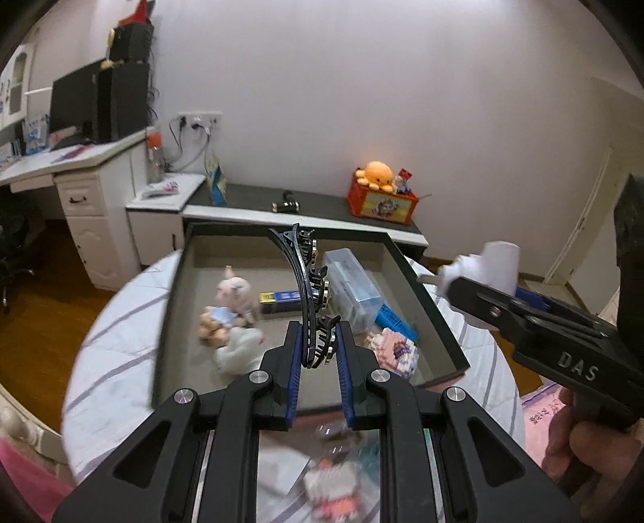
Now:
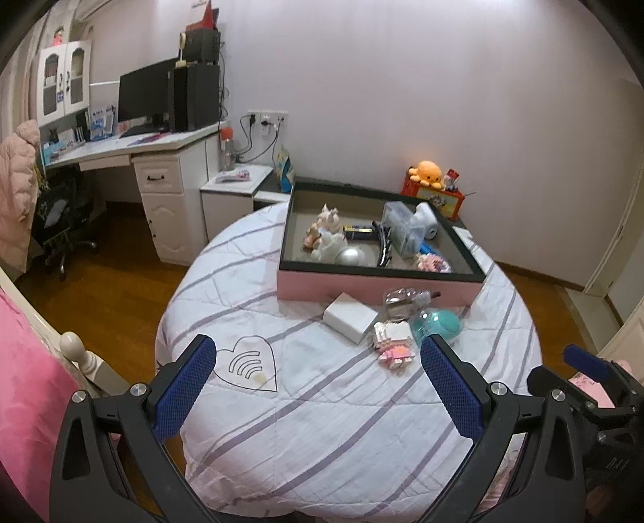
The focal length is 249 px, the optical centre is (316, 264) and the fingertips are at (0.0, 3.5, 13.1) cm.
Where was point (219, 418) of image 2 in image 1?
out of view
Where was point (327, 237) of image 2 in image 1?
[232, 336]
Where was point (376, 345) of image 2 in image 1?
[310, 499]
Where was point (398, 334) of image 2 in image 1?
[339, 487]
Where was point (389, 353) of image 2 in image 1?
[328, 510]
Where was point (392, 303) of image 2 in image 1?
[329, 437]
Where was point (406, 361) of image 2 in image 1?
[351, 517]
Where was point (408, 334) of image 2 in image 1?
[353, 484]
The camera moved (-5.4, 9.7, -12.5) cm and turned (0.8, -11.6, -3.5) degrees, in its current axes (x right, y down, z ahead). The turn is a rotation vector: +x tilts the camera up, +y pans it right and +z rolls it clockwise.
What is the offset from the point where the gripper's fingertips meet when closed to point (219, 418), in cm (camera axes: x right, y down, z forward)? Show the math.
Match in image 1: out of view, so can't triangulate
Depth by eye ~ 17.6 cm
Right of the camera ~ -8.5 cm
Down from the camera ~ 13.5 cm
Offset = (right, down, depth) - fingertips = (-8.5, 13.5, 17.6) - (0.0, 3.5, 13.1) = (-8.5, 10.0, 4.5) cm
Would closing now pinch that exact spot? no
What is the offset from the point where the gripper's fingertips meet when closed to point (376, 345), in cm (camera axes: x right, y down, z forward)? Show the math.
Match in image 1: (310, 499)
Lens distortion: too large to triangulate
Depth by eye ~ 24.8 cm
Right of the camera ~ 6.4 cm
Down from the camera ~ 8.6 cm
Offset = (right, down, depth) - fingertips = (6.4, 8.6, 24.8) - (0.0, 3.5, 13.1) = (6.4, 5.1, 11.7) cm
Would closing now pinch that exact spot? no
